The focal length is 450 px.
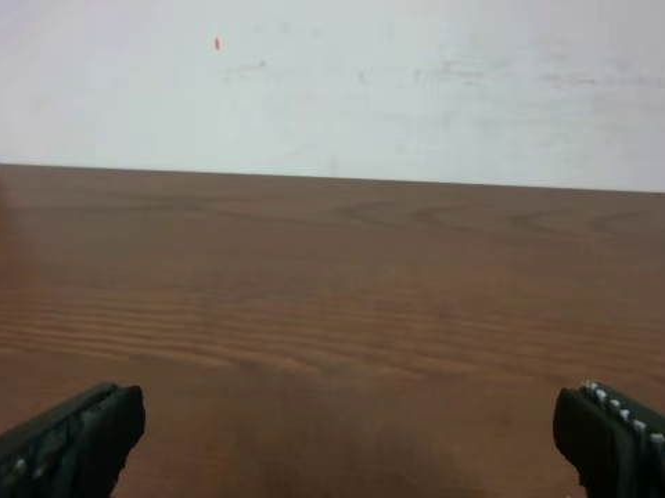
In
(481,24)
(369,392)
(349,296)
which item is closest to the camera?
(369,392)

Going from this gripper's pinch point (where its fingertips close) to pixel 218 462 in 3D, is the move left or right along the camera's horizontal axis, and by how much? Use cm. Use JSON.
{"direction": "left", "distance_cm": 6.9}

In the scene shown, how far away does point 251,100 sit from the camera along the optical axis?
57.7 centimetres

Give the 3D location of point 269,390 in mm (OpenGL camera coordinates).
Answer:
(-42, -96, -307)

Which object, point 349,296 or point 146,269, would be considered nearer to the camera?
point 349,296

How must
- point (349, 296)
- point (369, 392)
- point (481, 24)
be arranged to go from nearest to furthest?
1. point (369, 392)
2. point (349, 296)
3. point (481, 24)

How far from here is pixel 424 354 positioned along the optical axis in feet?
1.093

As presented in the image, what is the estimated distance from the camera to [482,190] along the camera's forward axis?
0.588 metres

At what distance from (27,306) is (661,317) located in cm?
53.4

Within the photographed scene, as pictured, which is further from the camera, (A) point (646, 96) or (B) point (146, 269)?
(A) point (646, 96)

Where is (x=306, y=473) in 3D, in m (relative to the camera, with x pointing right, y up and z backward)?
(-0.014, -0.128, -0.255)

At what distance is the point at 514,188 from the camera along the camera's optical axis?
59.3 centimetres

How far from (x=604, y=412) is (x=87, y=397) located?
0.317 feet

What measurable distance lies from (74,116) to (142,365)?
433 millimetres

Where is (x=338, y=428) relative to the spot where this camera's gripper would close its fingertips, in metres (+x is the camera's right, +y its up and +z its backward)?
(0.001, -0.078, -0.185)

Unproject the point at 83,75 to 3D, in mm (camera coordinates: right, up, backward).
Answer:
(-313, 219, -578)

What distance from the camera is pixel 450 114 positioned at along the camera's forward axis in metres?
0.564

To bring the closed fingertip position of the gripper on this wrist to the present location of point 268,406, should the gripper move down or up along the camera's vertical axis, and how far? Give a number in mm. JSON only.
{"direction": "down", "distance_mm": 69}

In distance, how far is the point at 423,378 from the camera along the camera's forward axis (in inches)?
12.34

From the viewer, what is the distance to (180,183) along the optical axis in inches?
23.55

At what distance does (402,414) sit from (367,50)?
424 millimetres

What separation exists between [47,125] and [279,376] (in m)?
0.521

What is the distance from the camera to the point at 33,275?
1.378 ft

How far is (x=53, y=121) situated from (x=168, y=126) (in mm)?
155

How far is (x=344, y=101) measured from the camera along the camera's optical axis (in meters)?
0.567

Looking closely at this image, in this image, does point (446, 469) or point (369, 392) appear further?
point (369, 392)

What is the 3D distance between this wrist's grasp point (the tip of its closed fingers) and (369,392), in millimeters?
220
